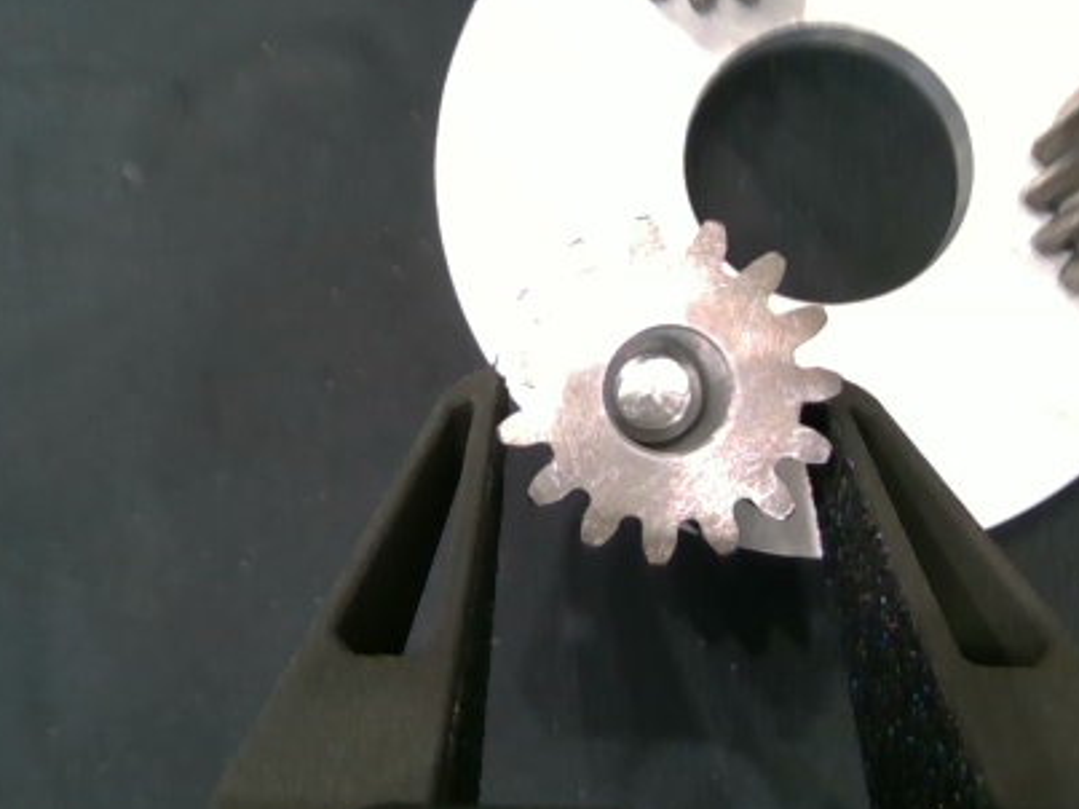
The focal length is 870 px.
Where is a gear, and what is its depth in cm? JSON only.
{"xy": [662, 387], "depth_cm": 11.0}
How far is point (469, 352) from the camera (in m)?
0.164
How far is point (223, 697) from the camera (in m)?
0.161
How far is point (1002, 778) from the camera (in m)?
0.068
